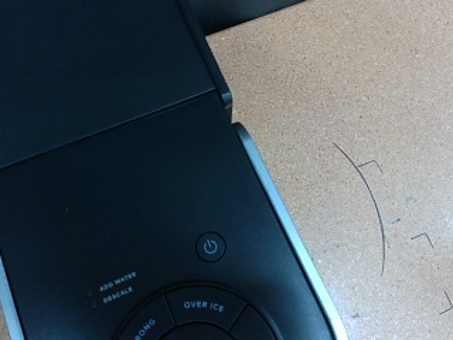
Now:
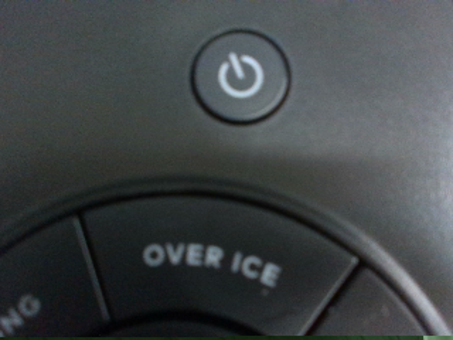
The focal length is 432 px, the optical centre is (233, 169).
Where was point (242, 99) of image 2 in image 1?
[211, 254]
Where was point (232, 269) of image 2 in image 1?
[210, 308]
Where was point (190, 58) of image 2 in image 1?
[194, 241]
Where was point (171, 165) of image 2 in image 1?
[190, 276]
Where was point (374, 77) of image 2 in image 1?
[251, 244]
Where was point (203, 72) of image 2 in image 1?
[198, 246]
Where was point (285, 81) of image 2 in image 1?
[224, 247]
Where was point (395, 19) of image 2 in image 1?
[257, 225]
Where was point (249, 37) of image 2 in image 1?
[212, 233]
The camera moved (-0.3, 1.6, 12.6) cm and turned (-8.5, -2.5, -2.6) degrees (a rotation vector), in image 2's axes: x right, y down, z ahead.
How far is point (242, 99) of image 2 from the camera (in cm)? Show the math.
Same point in image 1: (211, 254)
Lens distortion: small
Corrected for the turn = (211, 254) rotated by (8.5, 2.5, 2.6) degrees = (228, 188)
Disparity in y = 188 - 99 = 89 px
Pixels from centre = 188 - 169 = 19 px
Depth = (focal length * move down - pixels from centre * move ahead) / disparity = (432 * 1.6 - 19 * 12.6) / 89 = (691.2 - 239.4) / 89 = 451.8 / 89 = 5.1 cm
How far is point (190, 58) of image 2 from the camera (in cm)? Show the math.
Same point in image 1: (194, 241)
Lens distortion: small
Corrected for the turn = (194, 241) rotated by (8.5, 2.5, 2.6) degrees = (212, 175)
Disparity in y = 175 - 58 = 117 px
Pixels from centre = 175 - 169 = 6 px
Depth = (focal length * move down - pixels from centre * move ahead) / disparity = (432 * 1.6 - 6 * 12.6) / 117 = (691.2 - 75.6) / 117 = 615.6 / 117 = 5.3 cm
